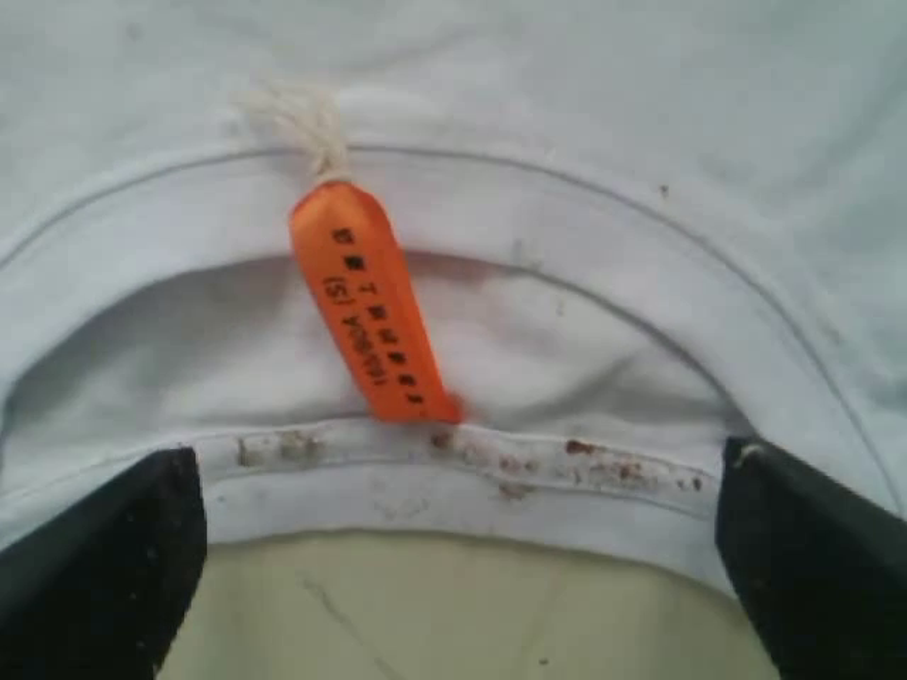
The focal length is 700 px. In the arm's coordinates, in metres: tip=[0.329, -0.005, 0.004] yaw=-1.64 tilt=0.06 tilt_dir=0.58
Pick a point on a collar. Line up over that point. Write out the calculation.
Collar: pixel (468, 489)
Spot straight below the gripper: (462, 430)
Error right in the picture ~ 0.001 m
Error up in the picture ~ -0.014 m
Picture right, in the arm's axes = (cos(yaw), sin(yaw)) = (cos(-1.64), sin(-1.64)) = (-0.069, -0.998)
Picture up, in the arm's axes = (-sin(yaw), cos(yaw)) = (0.998, -0.069)
Move = error right * picture right + error up * picture up = 0.001 * (-0.069, -0.998) + (-0.014) * (0.998, -0.069) = (-0.014, 0.000) m
Target = tip + move = (0.329, -0.005) + (-0.014, 0.000) = (0.315, -0.005) m
Length of the move = sqrt((-0.014)**2 + 0.000**2) = 0.014 m
Already lined up (within 0.02 m)? 0.014 < 0.02, so yes
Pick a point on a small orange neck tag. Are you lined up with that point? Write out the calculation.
Small orange neck tag: pixel (362, 303)
Spot straight below the gripper: (462, 430)
Error right in the picture ~ -0.017 m
Error up in the picture ~ 0.031 m
Picture right, in the arm's axes = (cos(yaw), sin(yaw)) = (cos(-1.64), sin(-1.64)) = (-0.069, -0.998)
Picture up, in the arm's axes = (-sin(yaw), cos(yaw)) = (0.998, -0.069)
Move = error right * picture right + error up * picture up = -0.017 * (-0.069, -0.998) + 0.031 * (0.998, -0.069) = (0.032, 0.015) m
Target = tip + move = (0.329, -0.005) + (0.032, 0.015) = (0.361, 0.010) m
Length of the move = sqrt(0.032**2 + 0.015**2) = 0.035 m
Lined up (within 0.02 m)? 0.035 >= 0.02, so no
